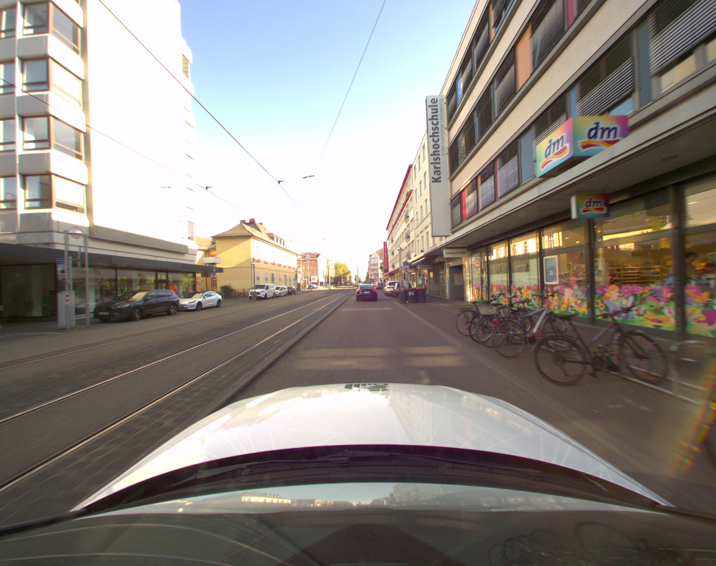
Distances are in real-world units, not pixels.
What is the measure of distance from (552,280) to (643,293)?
3073 mm

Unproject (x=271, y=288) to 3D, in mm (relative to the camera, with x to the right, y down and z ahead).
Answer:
(-12078, 983, 35434)

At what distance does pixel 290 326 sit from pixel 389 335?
3655 millimetres

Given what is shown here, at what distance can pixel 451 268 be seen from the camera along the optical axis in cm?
2015

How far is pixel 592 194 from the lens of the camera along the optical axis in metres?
6.48

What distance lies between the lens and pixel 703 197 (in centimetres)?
573

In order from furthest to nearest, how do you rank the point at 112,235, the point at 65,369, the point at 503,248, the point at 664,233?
1. the point at 112,235
2. the point at 503,248
3. the point at 664,233
4. the point at 65,369

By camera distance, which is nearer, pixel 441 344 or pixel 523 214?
pixel 441 344

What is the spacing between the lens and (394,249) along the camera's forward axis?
5796cm

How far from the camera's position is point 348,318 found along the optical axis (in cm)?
1160

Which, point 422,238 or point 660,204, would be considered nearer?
point 660,204

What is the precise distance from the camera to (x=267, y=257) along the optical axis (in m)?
45.7

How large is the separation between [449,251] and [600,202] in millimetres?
9883

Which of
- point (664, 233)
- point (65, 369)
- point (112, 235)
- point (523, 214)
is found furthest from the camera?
point (112, 235)

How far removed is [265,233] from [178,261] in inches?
1160

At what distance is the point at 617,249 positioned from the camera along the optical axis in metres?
14.6

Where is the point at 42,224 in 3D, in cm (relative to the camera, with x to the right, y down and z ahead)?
(-1751, -305, 1462)

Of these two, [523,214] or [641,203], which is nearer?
[641,203]

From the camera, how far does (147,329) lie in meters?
11.0

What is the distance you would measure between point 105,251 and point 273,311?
12.7m

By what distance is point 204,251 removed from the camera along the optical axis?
51007 mm

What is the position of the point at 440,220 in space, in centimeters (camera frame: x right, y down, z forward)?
(552, -427, 1906)

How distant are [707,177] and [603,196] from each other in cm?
161
